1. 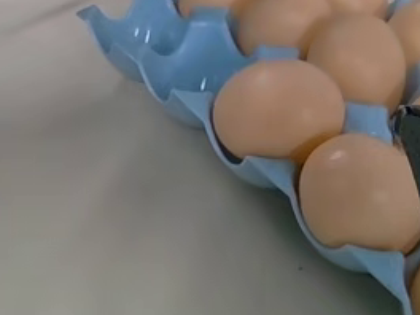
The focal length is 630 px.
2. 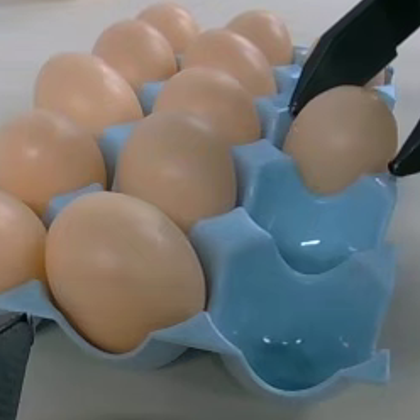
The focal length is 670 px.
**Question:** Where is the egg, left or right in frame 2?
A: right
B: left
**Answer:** B

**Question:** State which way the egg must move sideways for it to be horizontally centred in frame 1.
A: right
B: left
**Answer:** B

